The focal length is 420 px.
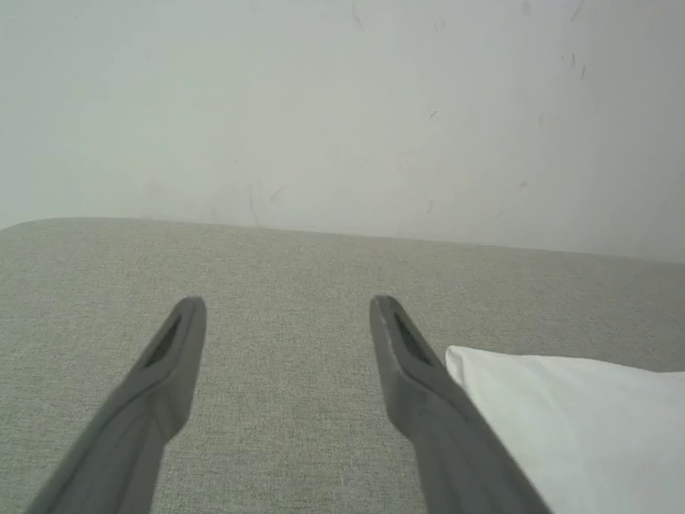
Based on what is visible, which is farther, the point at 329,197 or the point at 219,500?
the point at 329,197

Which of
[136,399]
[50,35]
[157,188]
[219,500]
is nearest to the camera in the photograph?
[136,399]

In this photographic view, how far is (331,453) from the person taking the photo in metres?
0.233

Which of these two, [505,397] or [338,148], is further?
[338,148]

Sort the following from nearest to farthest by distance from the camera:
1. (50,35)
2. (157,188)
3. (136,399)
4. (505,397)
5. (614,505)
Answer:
(136,399) → (614,505) → (505,397) → (50,35) → (157,188)

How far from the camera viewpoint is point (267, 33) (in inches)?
19.37

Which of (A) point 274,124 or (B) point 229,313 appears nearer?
(B) point 229,313

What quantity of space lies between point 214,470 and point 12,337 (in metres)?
0.181

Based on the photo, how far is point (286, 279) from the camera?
0.374 meters

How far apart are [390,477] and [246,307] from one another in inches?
6.37

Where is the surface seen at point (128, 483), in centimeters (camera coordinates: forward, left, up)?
(5.9, 3.1, -3.3)

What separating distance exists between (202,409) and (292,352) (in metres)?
0.070

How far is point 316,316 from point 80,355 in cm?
16.5

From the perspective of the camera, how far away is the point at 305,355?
0.288 m

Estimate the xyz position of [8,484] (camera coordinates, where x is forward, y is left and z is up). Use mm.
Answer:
(193, 164, -113)

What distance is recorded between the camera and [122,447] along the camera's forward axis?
0.203 feet

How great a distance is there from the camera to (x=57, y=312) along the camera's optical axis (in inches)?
11.91

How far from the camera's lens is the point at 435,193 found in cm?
61.8

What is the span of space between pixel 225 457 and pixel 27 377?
13.8cm

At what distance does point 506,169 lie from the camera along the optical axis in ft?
1.988

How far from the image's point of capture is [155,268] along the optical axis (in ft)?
1.220

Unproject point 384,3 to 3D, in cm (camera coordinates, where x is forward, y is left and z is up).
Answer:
(48.6, -4.7, 29.1)

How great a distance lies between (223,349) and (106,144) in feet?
1.376
